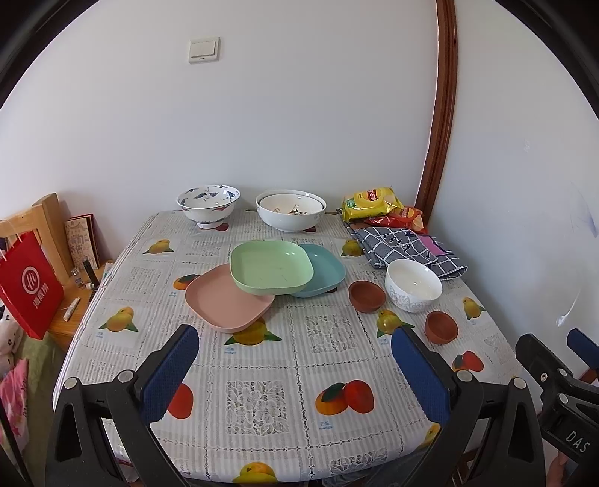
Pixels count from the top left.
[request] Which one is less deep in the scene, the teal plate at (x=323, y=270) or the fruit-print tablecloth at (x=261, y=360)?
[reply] the fruit-print tablecloth
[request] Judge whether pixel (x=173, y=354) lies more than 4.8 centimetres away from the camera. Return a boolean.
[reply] true
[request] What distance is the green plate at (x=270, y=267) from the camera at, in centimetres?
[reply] 43.0 centimetres
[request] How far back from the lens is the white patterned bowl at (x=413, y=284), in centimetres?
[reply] 43.4 centimetres
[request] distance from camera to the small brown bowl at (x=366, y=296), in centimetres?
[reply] 41.3 centimetres
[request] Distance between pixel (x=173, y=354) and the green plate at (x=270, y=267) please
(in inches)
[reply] 13.9 inches
